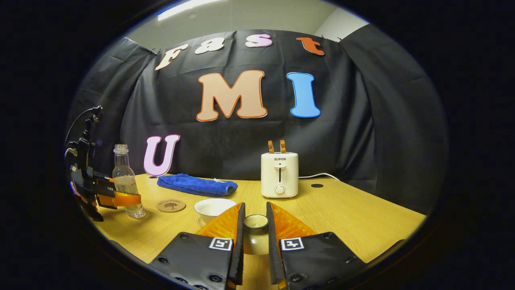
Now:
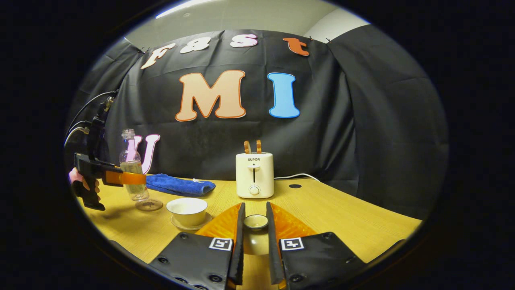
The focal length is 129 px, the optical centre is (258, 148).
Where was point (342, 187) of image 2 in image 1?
[361, 187]
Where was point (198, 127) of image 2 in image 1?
[219, 127]
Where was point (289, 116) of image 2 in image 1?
[311, 115]
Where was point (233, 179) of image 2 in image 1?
[257, 178]
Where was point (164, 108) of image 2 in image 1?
[184, 109]
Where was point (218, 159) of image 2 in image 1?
[240, 159]
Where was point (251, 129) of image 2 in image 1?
[273, 129]
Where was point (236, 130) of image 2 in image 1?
[258, 130]
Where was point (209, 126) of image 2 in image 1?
[231, 126]
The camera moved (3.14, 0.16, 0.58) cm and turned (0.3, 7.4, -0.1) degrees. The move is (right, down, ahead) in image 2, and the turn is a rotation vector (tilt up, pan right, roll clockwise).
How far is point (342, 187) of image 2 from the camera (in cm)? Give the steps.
Match in image 1: (361, 187)
Lens distortion: too large to triangulate
Depth by eye ≈ 60.7 cm
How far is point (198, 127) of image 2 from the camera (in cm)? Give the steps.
Match in image 1: (219, 127)
Lens distortion: too large to triangulate
Depth by eye ≈ 66.4 cm
